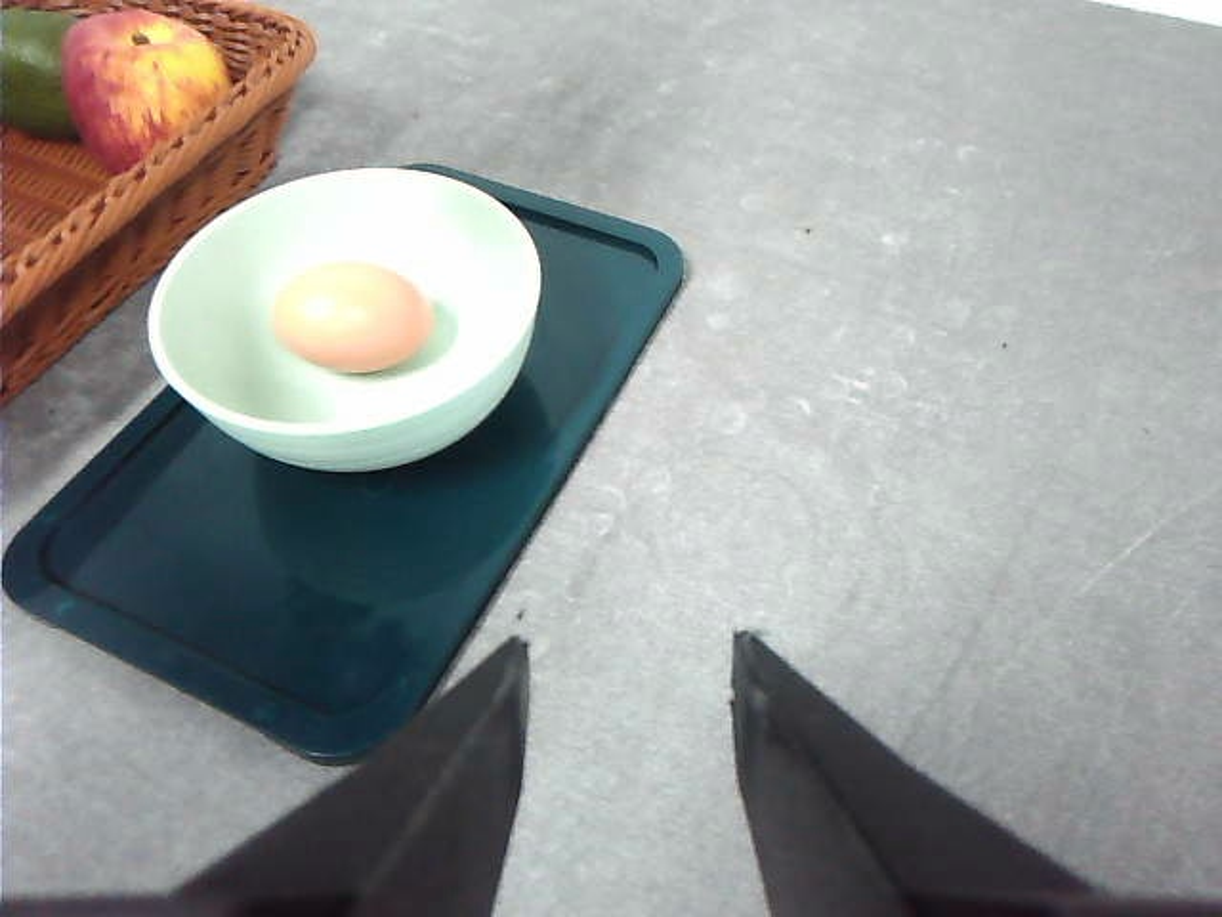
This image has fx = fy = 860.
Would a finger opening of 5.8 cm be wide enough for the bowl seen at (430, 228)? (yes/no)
no

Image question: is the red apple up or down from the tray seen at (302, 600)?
up

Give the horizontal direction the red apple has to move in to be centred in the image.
right

